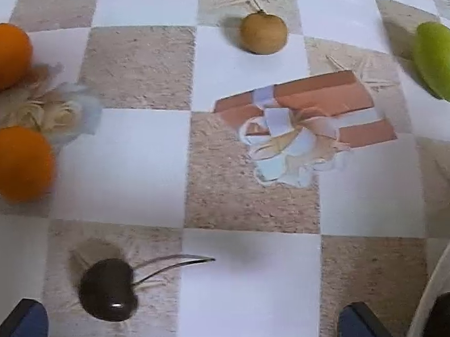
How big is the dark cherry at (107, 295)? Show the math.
Physical size ~ 2.6 cm
Opposite edges: (102, 260), (111, 321)
Size in pixels = sqrt((111 - 102)**2 + (321 - 260)**2) = 62 px
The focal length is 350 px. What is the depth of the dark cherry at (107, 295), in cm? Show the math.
Distance = focal length * physical size / size in pixels = 350 * 2.6 / 62 = 14.7 cm
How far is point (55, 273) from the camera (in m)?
0.159
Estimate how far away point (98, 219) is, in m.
0.166
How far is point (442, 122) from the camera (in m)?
0.179
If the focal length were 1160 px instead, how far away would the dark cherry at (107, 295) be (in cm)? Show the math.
Distance = focal length * physical size / size in pixels = 1160 * 2.6 / 62 = 48.6 cm
